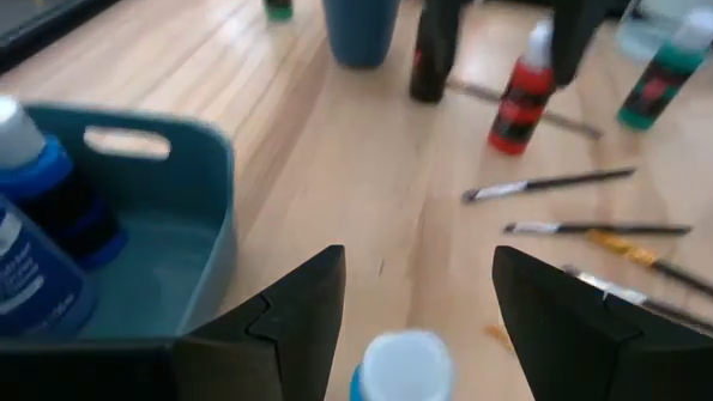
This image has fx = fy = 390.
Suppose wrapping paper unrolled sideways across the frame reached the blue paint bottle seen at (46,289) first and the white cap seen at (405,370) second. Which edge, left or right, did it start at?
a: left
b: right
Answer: a
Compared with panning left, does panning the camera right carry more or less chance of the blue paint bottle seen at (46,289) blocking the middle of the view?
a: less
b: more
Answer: a
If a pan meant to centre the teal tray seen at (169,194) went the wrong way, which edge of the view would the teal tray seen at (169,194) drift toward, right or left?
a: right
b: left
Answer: b
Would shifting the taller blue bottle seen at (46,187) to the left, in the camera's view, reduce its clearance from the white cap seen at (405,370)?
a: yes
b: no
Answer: b
